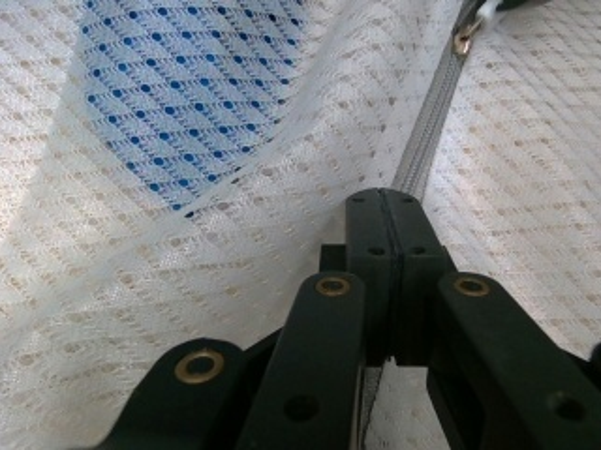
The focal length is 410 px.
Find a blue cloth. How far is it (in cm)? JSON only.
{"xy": [186, 92], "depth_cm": 10.3}
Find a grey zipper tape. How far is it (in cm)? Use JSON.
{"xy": [429, 132], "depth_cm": 11.1}
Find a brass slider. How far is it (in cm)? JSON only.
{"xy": [466, 36], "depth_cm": 12.1}
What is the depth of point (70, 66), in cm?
10.4
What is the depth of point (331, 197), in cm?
9.8
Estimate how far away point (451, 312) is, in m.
0.063
